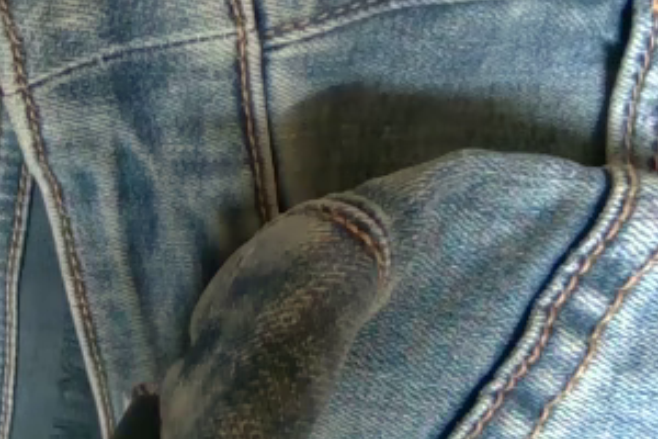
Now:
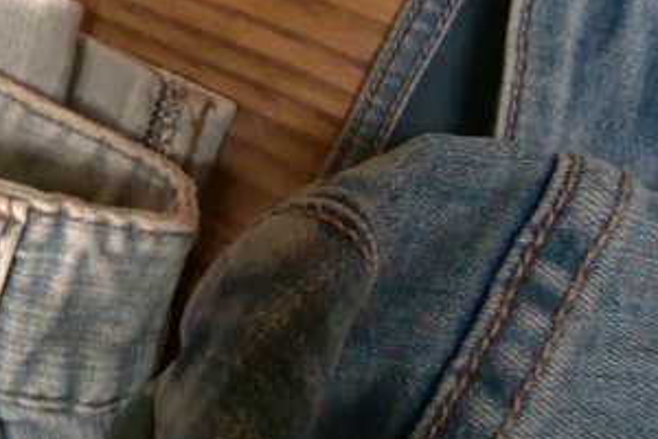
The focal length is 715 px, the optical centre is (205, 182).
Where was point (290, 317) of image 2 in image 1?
on the gripper
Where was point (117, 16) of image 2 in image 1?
out of view
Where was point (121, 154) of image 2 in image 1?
out of view
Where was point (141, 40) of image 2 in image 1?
out of view
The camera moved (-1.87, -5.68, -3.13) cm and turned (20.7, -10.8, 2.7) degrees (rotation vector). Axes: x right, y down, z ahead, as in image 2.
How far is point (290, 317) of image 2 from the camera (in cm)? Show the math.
Match in image 1: it moves with the camera, so can't triangulate
Depth by eye ≈ 9.4 cm
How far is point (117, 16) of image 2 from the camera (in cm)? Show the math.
Match in image 1: out of view, so can't triangulate
Depth by eye ≈ 17.0 cm
